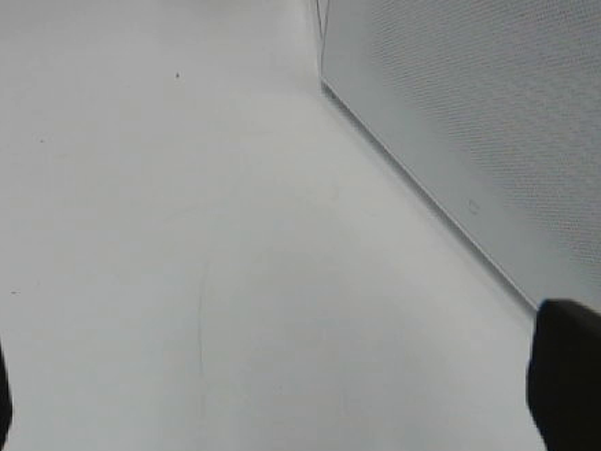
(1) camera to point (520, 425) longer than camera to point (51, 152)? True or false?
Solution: False.
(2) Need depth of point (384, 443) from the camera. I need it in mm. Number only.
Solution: 370
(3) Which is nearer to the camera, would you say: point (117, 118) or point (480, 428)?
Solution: point (480, 428)
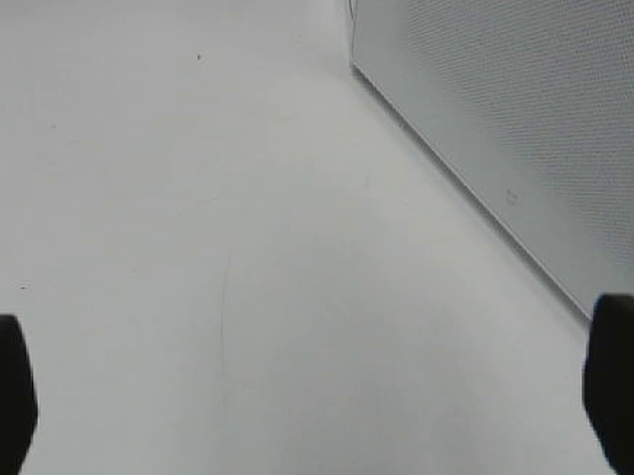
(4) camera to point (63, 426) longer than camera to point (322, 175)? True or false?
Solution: False.
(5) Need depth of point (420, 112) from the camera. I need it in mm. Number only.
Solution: 476
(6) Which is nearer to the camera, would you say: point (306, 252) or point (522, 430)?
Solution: point (522, 430)
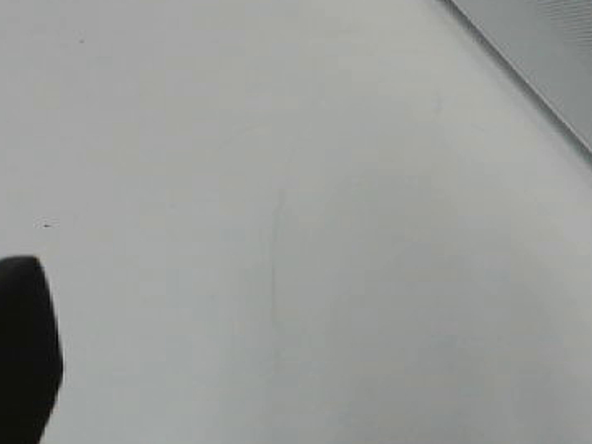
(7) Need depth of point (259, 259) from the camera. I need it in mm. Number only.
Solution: 414
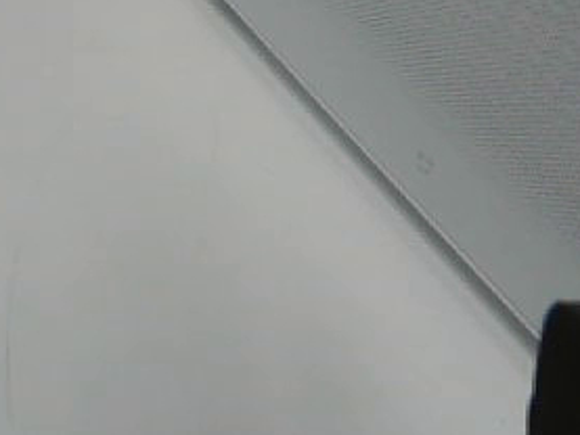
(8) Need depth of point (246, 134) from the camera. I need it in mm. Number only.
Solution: 481
